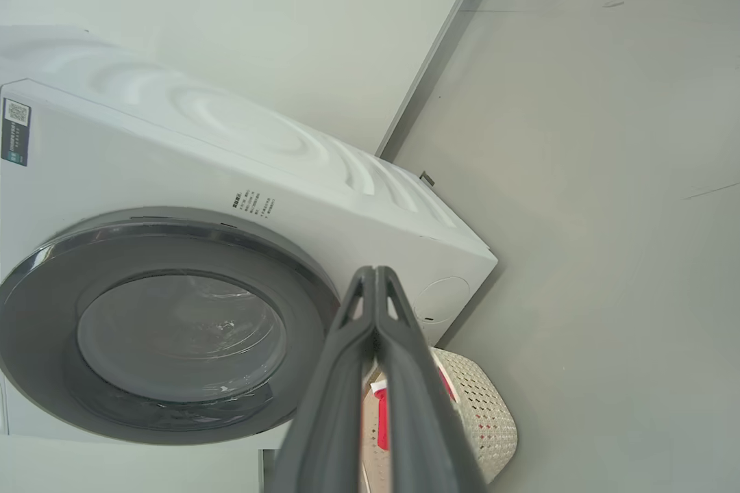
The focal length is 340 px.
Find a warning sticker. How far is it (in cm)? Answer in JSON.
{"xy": [257, 204], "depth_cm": 42.1}
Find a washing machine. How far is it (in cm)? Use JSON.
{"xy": [157, 224], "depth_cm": 36.6}
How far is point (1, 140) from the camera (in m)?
0.32
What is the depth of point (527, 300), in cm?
57.1
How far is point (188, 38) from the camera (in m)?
0.79
